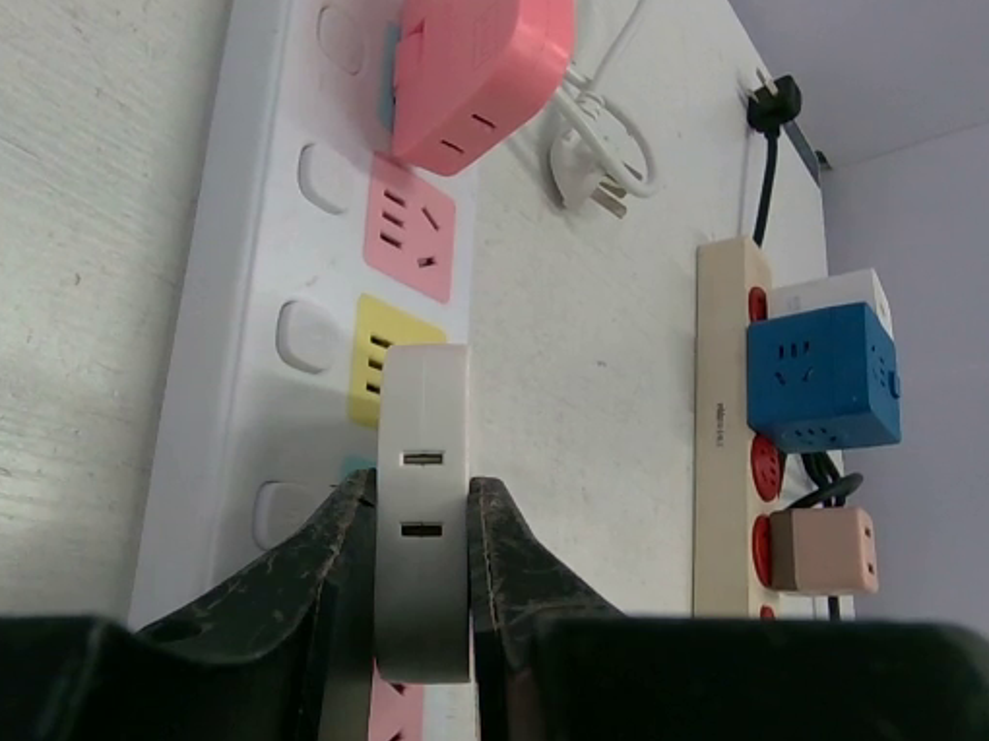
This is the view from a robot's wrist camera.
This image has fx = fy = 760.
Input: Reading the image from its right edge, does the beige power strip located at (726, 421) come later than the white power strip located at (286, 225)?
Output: No.
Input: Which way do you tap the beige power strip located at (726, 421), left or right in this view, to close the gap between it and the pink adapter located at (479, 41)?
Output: Left.
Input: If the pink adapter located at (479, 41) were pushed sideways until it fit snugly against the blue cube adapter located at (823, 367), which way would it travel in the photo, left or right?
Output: Right.
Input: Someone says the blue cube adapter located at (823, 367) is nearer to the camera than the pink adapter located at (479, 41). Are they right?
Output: No.
